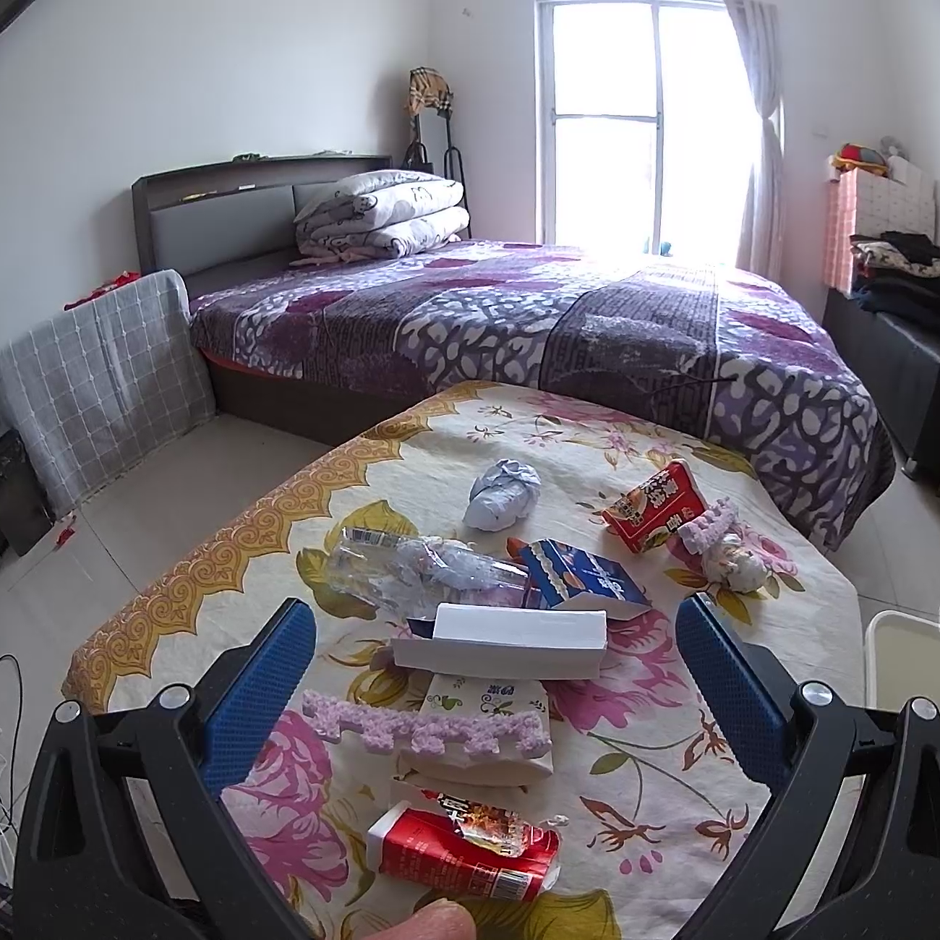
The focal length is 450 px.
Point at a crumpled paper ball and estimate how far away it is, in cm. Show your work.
Pixel: (502, 492)
Edges: (495, 532), (513, 458)
Span in the image = √((513 - 495)² + (532 - 458)²) = 76 px
Physical span ≈ 7.2 cm
Distance = focal length × physical span / span in the image = 450 × 7.2 / 76 = 42.6 cm
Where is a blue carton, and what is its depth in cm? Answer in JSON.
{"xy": [581, 579], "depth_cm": 29.3}
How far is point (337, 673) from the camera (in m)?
0.284
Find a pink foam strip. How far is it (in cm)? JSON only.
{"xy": [426, 725], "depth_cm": 21.0}
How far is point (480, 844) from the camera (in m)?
0.157
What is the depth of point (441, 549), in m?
0.357
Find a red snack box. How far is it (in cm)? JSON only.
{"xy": [657, 507], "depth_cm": 36.9}
